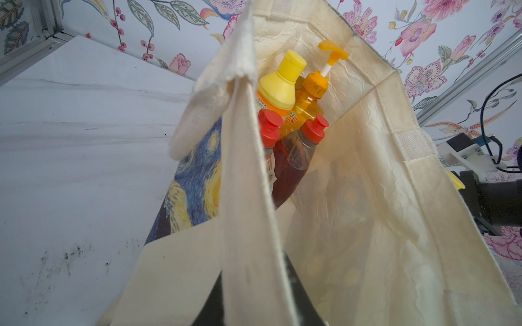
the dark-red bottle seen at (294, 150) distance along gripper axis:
150 mm
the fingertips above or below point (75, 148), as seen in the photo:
below
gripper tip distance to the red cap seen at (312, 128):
162 mm
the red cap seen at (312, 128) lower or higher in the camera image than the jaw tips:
higher
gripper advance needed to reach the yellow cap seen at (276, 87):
165 mm
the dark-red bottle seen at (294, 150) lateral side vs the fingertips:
right
